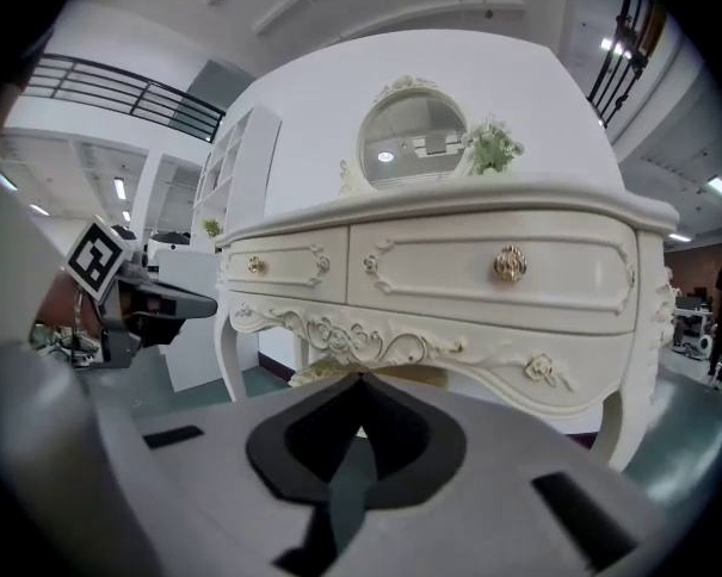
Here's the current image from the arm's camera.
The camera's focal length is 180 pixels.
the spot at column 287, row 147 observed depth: 38 in.
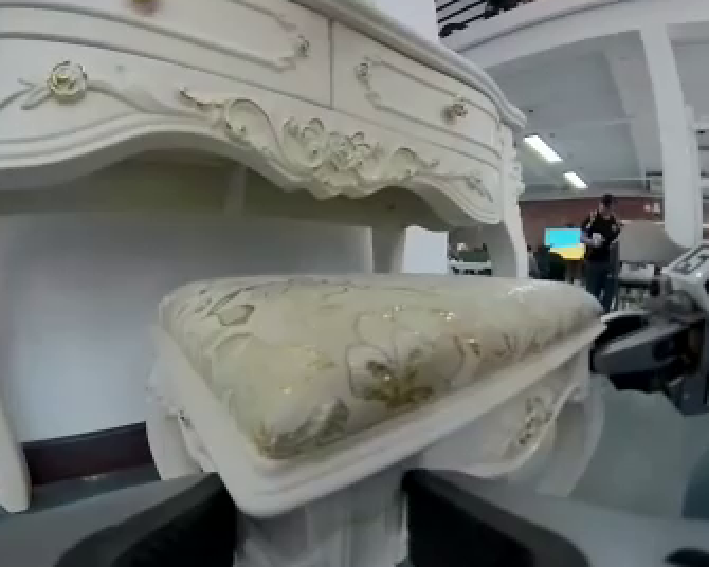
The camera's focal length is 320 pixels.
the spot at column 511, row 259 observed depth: 24 in.
